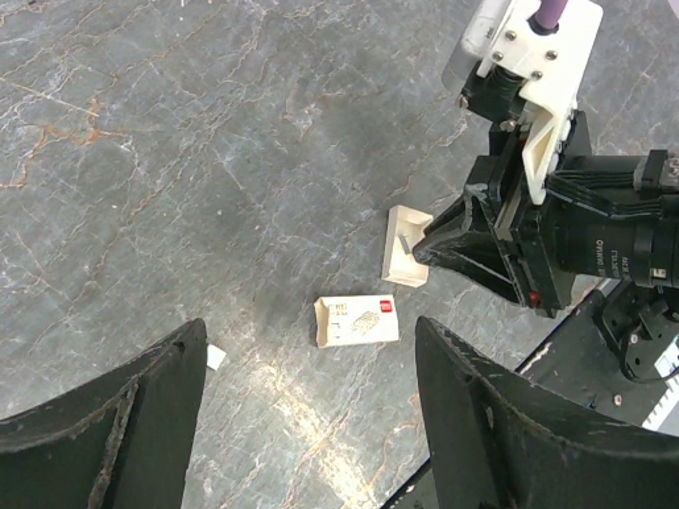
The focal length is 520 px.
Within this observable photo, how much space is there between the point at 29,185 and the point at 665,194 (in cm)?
31.6

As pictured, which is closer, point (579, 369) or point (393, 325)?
point (393, 325)

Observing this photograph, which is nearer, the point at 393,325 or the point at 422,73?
the point at 393,325

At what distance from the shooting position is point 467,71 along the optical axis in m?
0.190

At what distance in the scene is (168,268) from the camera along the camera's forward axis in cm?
30.7

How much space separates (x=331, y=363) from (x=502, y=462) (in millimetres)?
264

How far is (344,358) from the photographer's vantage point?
1.133ft

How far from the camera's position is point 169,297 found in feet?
0.998

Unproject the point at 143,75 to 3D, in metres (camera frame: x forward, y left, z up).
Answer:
(0.323, 0.125, 0.113)

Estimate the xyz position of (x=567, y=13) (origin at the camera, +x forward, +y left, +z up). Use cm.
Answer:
(19.0, -8.2, 8.7)

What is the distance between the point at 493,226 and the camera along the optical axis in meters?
0.244

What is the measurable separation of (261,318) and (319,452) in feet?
0.306

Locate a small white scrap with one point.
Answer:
[212,358]

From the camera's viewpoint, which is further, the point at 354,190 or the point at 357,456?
the point at 354,190

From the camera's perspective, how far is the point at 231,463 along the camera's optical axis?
30.1 cm

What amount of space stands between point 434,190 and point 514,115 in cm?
20.8

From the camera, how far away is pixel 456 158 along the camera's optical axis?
0.421m

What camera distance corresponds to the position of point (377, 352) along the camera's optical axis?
0.357m
